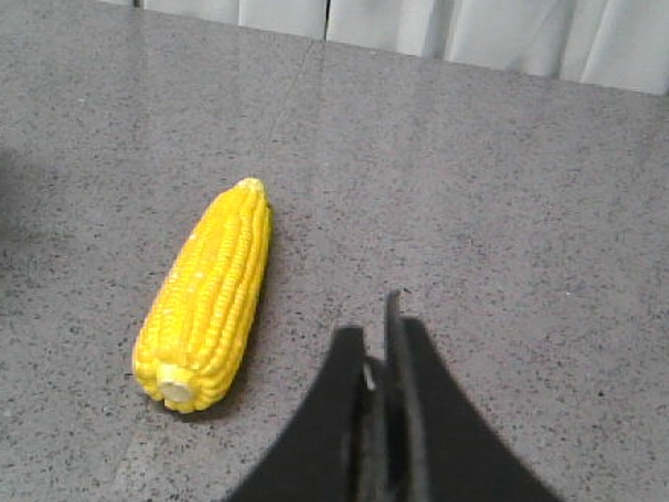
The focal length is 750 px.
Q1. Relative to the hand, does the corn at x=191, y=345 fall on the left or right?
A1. Left.

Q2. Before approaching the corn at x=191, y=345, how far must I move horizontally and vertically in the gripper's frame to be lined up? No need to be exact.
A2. Left 9 cm, down 13 cm.

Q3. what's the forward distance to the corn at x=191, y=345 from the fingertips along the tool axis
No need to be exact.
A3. 21 cm.

